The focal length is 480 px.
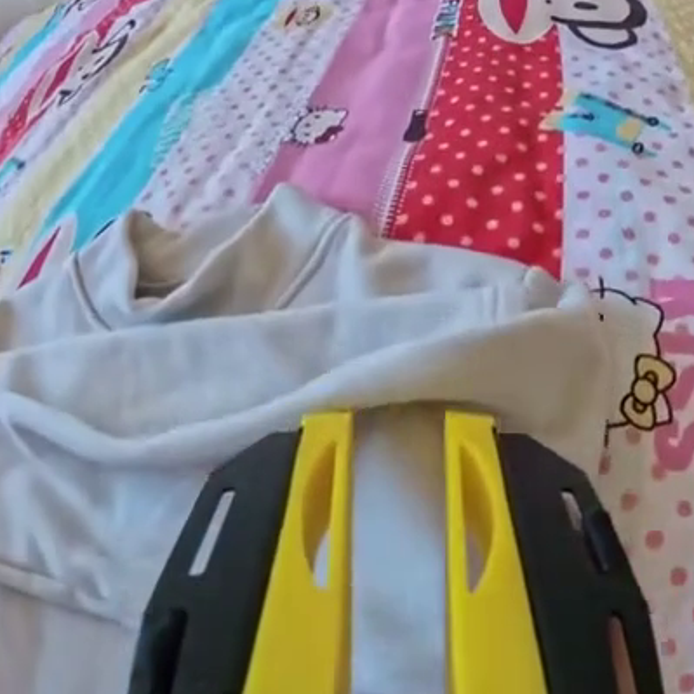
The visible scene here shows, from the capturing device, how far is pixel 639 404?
186 millimetres

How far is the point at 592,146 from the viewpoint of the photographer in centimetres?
27.2

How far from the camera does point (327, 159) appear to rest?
1.084 ft

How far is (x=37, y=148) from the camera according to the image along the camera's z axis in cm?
49.3

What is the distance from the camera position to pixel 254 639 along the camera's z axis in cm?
6.3

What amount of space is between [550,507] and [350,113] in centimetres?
34.8

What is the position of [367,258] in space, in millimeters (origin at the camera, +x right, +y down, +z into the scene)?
(10, -45, 243)

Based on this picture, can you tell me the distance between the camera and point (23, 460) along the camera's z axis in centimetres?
24.8

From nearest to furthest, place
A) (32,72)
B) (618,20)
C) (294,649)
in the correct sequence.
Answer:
(294,649) < (618,20) < (32,72)

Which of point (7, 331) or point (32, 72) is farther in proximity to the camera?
point (32, 72)

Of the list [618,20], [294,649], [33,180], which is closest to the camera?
[294,649]

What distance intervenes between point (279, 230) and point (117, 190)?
0.198 meters

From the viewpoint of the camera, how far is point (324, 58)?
420mm

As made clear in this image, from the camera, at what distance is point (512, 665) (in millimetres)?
57

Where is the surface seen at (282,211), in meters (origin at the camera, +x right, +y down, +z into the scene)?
(-0.037, -0.078, 0.275)

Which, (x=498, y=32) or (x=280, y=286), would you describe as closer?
(x=280, y=286)

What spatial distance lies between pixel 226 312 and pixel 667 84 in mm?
355

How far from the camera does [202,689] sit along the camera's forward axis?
56mm

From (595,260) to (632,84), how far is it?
0.614 ft

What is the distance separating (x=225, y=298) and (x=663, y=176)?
0.868 ft

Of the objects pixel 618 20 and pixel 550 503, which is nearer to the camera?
pixel 550 503

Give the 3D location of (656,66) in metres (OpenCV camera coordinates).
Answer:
(0.235, -0.233, 0.307)

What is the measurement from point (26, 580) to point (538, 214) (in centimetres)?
35.0
